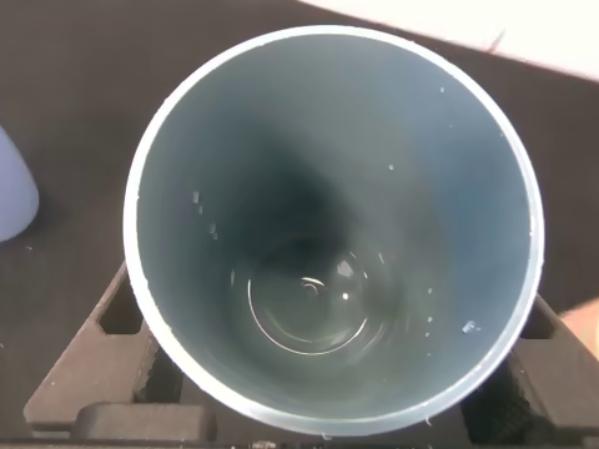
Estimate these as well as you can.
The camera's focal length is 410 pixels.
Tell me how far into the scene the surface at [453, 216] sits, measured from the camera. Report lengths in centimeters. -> I'd say 10.7 centimeters.
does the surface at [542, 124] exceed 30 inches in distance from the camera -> No.
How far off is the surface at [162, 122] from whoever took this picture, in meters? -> Roughly 0.081 meters.
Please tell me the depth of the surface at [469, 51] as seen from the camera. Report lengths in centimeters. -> The camera is 35.6 centimeters from the surface at [469, 51].
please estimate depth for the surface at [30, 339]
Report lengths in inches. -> Roughly 9.0 inches from the viewpoint.
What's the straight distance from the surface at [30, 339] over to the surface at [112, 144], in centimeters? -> Roughly 14.0 centimeters.
